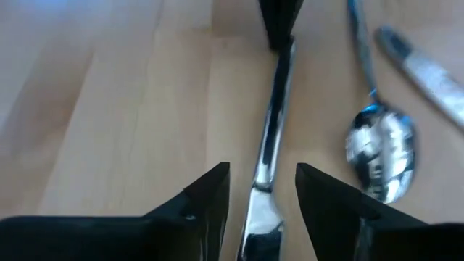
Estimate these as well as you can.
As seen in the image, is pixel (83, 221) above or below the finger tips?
Below
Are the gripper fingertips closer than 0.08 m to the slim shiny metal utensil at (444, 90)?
No
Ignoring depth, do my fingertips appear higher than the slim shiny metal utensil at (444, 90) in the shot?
No
